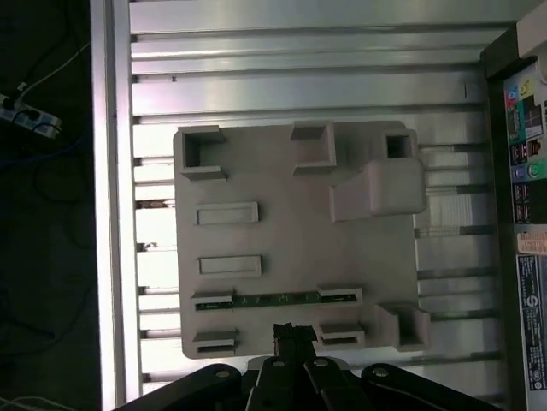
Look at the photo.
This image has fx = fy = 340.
Input: Depth estimate for the grey fixture near (291, 231), please. Answer in inches. Round it.
Output: Around 12 inches.
Input: The surface at (508, 367) is how far from the camera (inches)? Round it.
Output: Around 12 inches.
Input: By how much does the camera's distance to the surface at (12, 343) exceed its distance to the surface at (186, 177) (inches)? Round it.
Output: Approximately 32 inches.
Input: So how far away from us is the surface at (519, 348) in this picture (inches)? Round it.
Output: 12 inches or so.
Input: What's the range from the camera to the surface at (357, 313) (inches)? Round it.
Output: Roughly 12 inches.
Input: i need the depth for the surface at (457, 105)
Answer in inches. Round it.
Output: 13 inches, roughly.
